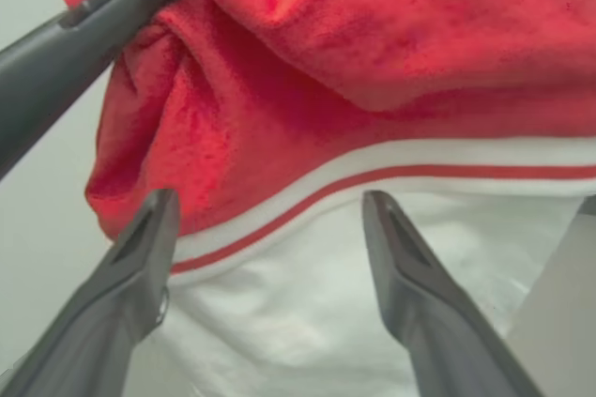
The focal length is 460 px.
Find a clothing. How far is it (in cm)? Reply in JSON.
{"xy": [380, 50], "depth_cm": 10.9}
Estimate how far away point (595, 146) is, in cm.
12.0
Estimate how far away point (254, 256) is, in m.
0.130
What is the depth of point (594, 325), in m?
0.616
